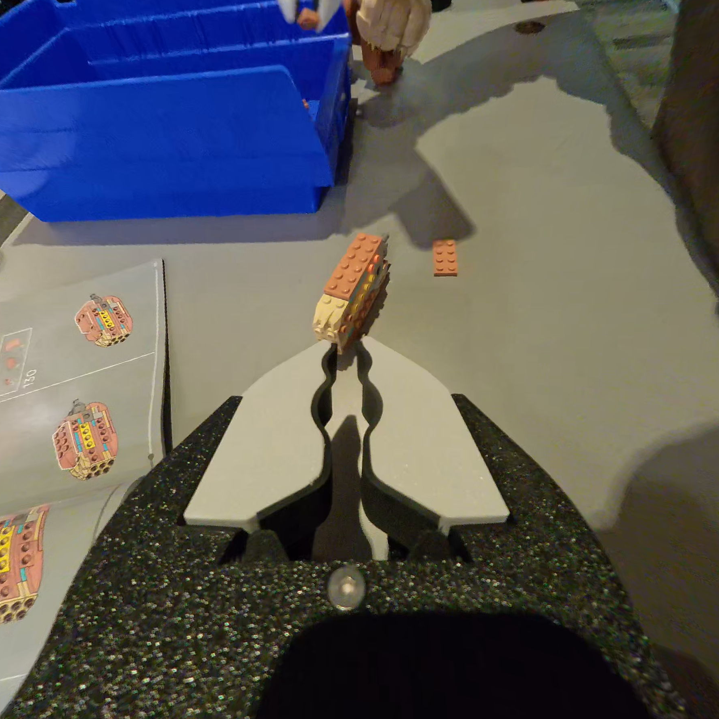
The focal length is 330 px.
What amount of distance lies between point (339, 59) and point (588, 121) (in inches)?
9.13

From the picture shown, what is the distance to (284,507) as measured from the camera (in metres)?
0.065

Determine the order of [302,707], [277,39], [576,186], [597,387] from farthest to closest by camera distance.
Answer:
1. [277,39]
2. [576,186]
3. [597,387]
4. [302,707]

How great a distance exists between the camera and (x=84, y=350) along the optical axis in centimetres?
22.1

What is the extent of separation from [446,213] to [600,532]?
23.0 centimetres

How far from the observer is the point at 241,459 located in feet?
0.244

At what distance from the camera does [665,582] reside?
0.461ft

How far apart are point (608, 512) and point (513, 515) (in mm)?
132

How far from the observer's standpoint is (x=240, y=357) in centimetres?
21.3

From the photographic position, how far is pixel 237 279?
247 millimetres

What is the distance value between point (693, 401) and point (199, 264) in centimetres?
33.1

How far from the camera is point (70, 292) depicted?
252mm

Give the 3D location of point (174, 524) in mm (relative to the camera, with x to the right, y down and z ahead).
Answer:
(-36, 32, 61)

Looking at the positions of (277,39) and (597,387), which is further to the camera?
(277,39)

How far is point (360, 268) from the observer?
0.604ft

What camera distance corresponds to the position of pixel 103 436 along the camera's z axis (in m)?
0.182

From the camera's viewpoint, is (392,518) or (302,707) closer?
(302,707)

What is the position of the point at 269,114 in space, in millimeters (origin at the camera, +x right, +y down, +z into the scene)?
(-56, -150, 201)

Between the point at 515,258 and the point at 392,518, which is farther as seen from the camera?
the point at 515,258

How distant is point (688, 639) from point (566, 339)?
14.2 centimetres

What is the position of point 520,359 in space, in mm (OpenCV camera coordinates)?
(95, 1, 197)

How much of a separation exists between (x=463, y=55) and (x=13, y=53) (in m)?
0.447

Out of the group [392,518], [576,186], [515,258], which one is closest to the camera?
[392,518]
